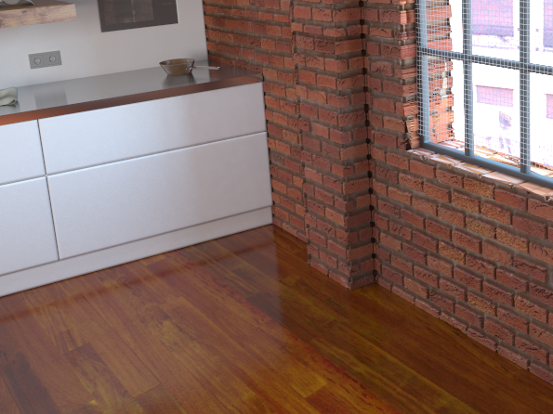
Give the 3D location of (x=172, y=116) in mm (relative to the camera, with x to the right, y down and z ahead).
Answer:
(-527, -464, 4208)

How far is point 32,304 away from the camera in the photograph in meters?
3.96

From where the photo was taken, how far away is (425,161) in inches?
129

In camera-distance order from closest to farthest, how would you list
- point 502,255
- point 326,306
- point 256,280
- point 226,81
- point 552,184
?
point 552,184
point 502,255
point 326,306
point 256,280
point 226,81

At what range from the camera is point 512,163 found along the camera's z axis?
10.1 ft

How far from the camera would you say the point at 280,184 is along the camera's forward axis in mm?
4490

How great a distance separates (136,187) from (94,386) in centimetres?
127

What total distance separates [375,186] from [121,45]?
1900 mm

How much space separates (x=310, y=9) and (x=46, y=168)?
1.48 meters

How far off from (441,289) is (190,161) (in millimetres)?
1587

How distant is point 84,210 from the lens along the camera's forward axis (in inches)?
162

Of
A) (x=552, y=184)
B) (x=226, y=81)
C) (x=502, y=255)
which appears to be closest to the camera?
(x=552, y=184)

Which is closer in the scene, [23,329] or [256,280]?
[23,329]

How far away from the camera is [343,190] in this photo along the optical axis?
362 centimetres

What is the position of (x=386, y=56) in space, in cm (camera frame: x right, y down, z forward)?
(45, -62, 333)

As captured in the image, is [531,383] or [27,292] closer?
[531,383]

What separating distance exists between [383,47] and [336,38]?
0.69 ft

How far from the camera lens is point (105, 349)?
3.48 meters

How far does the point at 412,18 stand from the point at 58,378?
1.97 m

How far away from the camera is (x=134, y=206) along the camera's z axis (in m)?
4.24

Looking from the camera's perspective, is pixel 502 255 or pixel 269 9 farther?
pixel 269 9

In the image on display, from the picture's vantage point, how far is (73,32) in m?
4.57

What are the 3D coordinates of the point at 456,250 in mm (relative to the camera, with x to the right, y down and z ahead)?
(715, 172, 3222)
